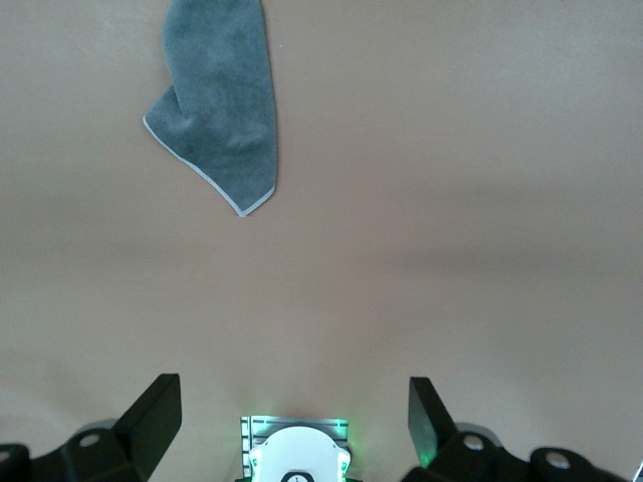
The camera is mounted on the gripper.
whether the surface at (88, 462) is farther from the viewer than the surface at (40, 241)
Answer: no
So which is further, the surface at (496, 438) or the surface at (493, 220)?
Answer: surface at (496, 438)
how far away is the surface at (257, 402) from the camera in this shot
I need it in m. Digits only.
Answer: 0.685
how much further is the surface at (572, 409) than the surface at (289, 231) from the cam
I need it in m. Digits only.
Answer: 0.119
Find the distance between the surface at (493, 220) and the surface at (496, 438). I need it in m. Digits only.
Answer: 0.430
